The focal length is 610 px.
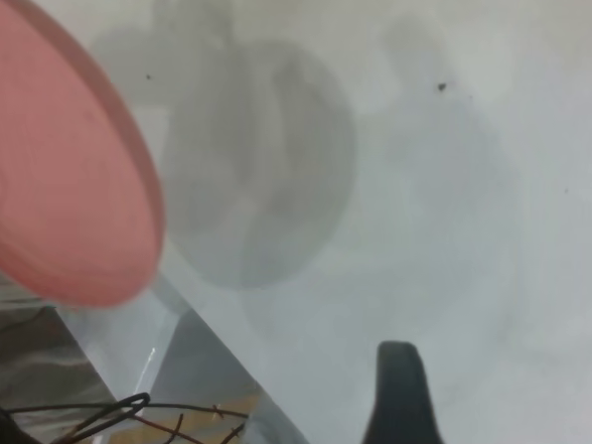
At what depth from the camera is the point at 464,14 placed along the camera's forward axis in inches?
12.86

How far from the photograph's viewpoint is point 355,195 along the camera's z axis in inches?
14.75

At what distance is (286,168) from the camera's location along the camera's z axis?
415 millimetres

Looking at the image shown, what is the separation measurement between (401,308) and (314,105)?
0.468 ft

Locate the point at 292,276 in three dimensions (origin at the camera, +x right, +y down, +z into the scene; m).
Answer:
(-0.002, 0.037, 0.411)

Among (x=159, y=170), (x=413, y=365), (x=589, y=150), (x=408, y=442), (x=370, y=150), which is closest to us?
(x=408, y=442)

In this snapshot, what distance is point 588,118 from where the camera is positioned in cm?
28.4

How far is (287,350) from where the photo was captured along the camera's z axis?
1.358 feet

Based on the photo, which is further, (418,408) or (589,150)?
(589,150)

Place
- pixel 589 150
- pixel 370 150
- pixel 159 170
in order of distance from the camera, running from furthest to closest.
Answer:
pixel 159 170
pixel 370 150
pixel 589 150

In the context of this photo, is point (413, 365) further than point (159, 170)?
No

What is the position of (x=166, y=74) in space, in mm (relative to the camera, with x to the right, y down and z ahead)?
(-106, -122, 510)

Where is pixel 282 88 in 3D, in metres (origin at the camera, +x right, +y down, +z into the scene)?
(-0.009, -0.091, 0.418)

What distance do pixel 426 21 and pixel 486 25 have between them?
1.45 inches

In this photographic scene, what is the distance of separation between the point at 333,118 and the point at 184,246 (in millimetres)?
177

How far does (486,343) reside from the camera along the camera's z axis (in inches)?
12.44

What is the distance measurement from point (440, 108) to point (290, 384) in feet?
0.672

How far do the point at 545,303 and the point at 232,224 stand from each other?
233mm

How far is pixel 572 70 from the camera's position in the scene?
0.947 feet

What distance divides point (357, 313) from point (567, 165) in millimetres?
147

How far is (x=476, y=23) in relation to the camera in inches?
12.68

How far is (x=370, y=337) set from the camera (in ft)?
1.203

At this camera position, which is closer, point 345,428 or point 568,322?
point 568,322
